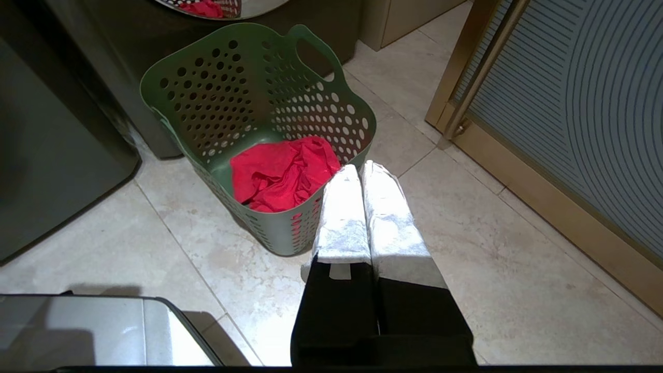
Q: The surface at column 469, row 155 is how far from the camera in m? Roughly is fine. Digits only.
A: 0.87
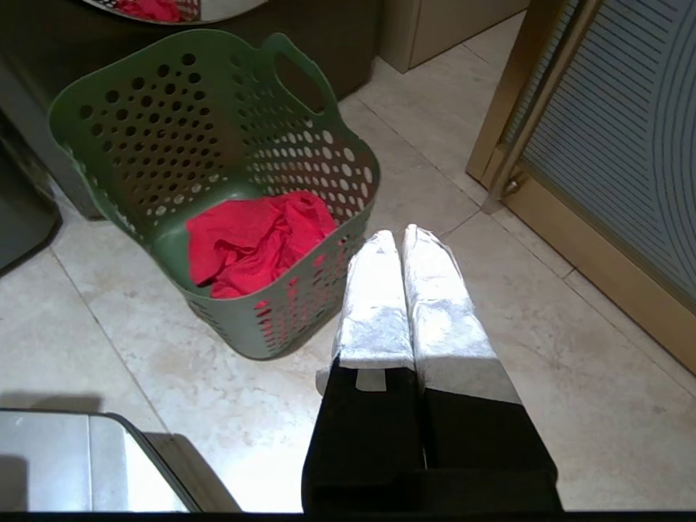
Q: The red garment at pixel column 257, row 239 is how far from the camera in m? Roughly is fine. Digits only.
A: 0.73
